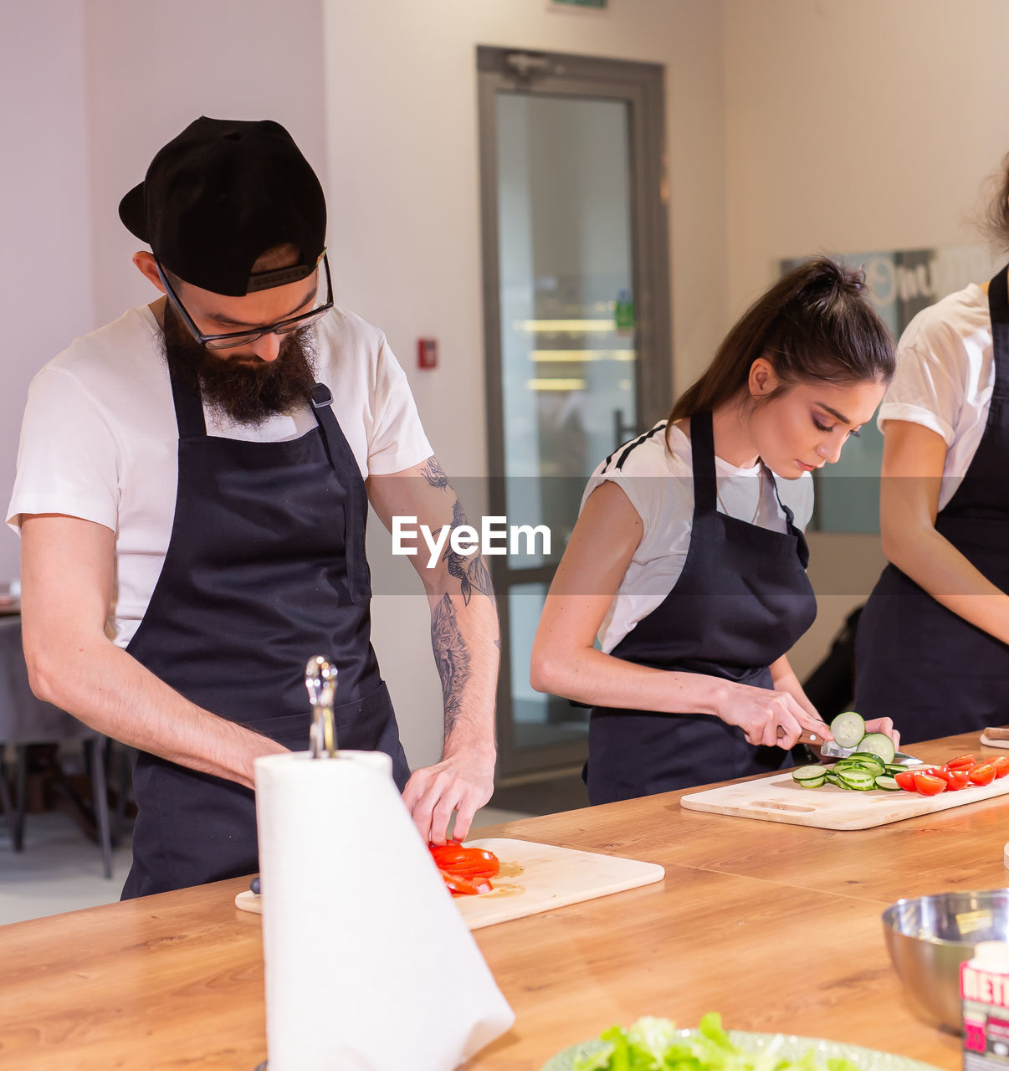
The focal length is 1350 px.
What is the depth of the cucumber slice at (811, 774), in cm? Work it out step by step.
Opposite edges: (791, 776), (827, 769)
True size ≈ 4.9 cm
Size in pixels = √((827 − 791)² + (776 − 769)²) = 37 px
Distance from the camera = focal length × true size / size in pixels = 1350 × 4.9 / 37 = 178.8 cm
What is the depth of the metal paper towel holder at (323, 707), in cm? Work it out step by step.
Opposite edges: (321, 656), (321, 758)
True size ≈ 6.7 cm
Size in pixels = 758 − 656 = 102 px
Distance from the camera = focal length × true size / size in pixels = 1350 × 6.7 / 102 = 88.7 cm
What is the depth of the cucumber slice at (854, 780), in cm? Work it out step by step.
Opposite edges: (833, 780), (874, 784)
True size ≈ 5.6 cm
Size in pixels = √((874 − 833)² + (784 − 780)²) = 41 px
Distance from the camera = focal length × true size / size in pixels = 1350 × 5.6 / 41 = 184.4 cm
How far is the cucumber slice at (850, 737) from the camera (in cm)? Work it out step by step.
Opposite edges: (845, 712), (845, 757)
True size ≈ 6.6 cm
Size in pixels = 757 − 712 = 45 px
Distance from the camera = focal length × true size / size in pixels = 1350 × 6.6 / 45 = 198.0 cm
